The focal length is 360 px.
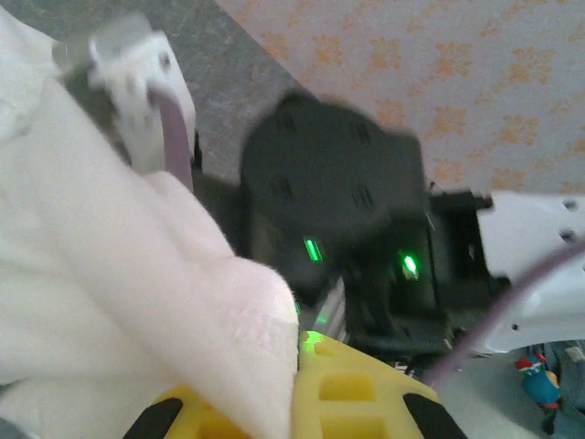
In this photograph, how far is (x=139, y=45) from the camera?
0.494ft

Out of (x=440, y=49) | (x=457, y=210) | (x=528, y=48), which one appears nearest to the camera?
(x=457, y=210)

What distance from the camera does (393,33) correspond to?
50.1 cm

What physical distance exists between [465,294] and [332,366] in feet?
0.42

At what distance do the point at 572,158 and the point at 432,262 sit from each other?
47.6 centimetres

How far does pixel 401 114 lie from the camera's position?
57.9 cm

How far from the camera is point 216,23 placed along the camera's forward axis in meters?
0.51

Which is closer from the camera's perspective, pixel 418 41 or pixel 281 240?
pixel 281 240

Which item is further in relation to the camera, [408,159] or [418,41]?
[418,41]

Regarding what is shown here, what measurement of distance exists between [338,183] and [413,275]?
0.09 metres

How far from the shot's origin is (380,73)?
0.55m

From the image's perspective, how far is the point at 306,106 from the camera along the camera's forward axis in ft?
0.44

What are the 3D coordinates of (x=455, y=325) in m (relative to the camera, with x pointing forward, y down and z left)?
(0.183, 0.054, -0.086)

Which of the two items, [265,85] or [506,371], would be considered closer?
[265,85]

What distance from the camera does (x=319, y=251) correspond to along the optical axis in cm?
12.2

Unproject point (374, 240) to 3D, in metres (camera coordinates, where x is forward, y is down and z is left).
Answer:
(0.139, 0.008, -0.033)

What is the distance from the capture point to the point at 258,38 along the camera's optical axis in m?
0.60

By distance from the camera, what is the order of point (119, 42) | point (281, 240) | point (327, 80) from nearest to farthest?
point (281, 240) → point (119, 42) → point (327, 80)

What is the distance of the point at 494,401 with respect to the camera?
52.2 centimetres

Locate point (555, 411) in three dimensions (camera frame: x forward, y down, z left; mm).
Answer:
(537, 287, -402)

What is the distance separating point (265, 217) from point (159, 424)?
65 millimetres

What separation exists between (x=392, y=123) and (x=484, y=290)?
474 mm

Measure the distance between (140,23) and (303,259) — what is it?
0.12 meters
